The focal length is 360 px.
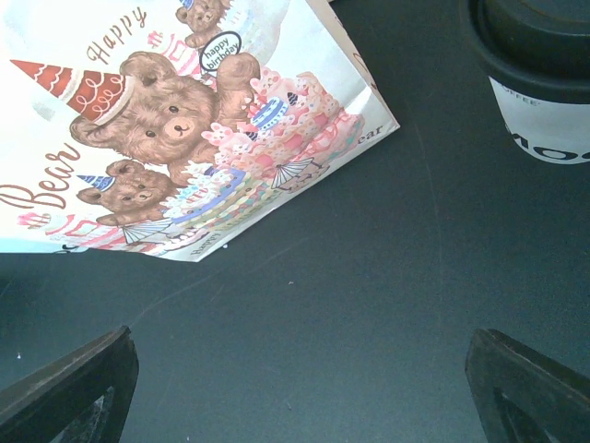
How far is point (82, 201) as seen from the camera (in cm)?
19.5

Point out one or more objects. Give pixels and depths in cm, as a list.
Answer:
- takeout coffee (538, 83): 11.7 cm
- bear-print paper bag (184, 121): 17.0 cm

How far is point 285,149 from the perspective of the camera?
0.214 meters

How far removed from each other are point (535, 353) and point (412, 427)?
17.3cm

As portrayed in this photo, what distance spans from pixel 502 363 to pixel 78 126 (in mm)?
172

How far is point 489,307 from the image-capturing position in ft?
0.680

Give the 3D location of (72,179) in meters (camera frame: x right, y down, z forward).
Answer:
(-0.109, -0.022, 0.179)

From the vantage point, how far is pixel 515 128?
18.5 centimetres

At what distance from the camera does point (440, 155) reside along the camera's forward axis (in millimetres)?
238

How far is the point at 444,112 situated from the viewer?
24.1 centimetres

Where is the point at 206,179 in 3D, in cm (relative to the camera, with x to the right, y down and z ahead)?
(-4.9, -2.5, 21.2)

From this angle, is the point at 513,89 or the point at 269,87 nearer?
the point at 513,89

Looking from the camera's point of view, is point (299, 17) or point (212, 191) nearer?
point (299, 17)

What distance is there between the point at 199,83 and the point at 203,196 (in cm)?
8.3

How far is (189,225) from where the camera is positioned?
252 mm

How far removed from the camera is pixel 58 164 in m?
0.168

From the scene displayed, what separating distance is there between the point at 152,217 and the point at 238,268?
99 mm

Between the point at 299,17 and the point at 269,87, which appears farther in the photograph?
the point at 269,87
